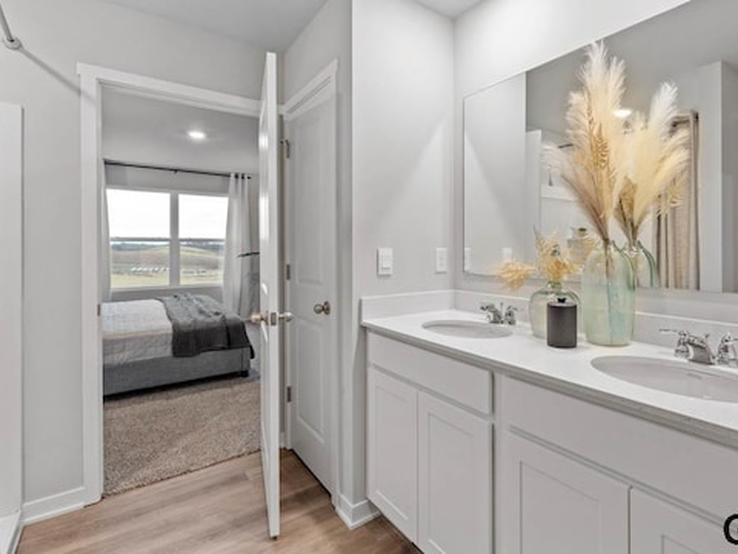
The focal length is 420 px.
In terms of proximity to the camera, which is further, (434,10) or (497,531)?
(434,10)

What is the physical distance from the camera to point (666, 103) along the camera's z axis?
1.27 meters

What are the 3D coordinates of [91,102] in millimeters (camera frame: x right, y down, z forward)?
(-1295, -825, 2155)

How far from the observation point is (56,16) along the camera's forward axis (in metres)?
2.10

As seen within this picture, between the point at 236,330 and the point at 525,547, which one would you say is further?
the point at 236,330

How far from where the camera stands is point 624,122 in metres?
1.38

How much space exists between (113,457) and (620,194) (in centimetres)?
293

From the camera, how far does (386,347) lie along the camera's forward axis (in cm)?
174

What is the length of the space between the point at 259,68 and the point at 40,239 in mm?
1442

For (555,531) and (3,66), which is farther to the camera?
(3,66)

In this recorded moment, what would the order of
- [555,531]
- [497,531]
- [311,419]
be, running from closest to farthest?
[555,531] → [497,531] → [311,419]

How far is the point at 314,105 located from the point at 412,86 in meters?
0.52

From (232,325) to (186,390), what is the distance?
2.15ft

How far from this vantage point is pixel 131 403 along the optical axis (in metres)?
3.47

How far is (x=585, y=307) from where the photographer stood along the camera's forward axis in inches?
54.3

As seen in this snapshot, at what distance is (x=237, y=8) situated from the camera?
2203mm

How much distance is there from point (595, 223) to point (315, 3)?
5.68 feet

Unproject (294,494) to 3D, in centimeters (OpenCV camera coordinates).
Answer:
(-36, 109, 217)

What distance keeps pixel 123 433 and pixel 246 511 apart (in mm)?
1341

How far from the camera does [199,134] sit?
4.56m

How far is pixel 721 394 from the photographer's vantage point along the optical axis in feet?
3.41

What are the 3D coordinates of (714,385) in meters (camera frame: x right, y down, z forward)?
(0.93, 0.29, 1.05)

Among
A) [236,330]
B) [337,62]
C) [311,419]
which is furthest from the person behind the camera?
[236,330]
